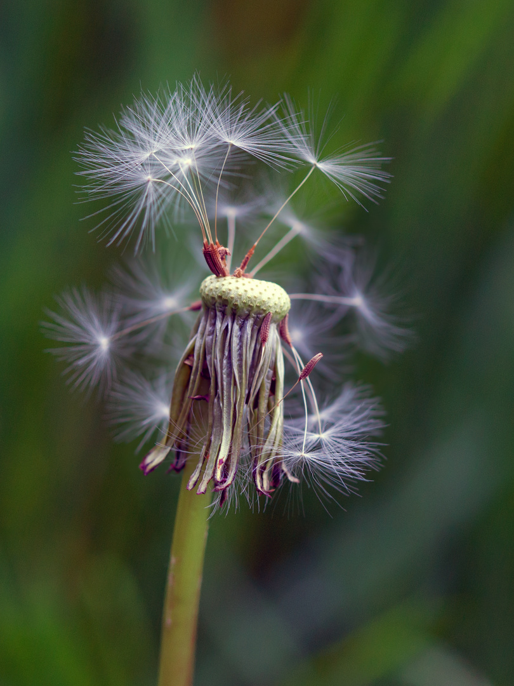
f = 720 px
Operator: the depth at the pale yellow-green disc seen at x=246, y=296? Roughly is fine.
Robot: approximately 6 cm
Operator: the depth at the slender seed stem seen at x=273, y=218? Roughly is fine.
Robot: approximately 7 cm
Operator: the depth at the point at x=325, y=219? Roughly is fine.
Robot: approximately 10 cm
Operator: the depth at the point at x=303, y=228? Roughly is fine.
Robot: approximately 10 cm
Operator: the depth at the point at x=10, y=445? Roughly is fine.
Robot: approximately 10 cm
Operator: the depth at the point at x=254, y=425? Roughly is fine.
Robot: approximately 6 cm
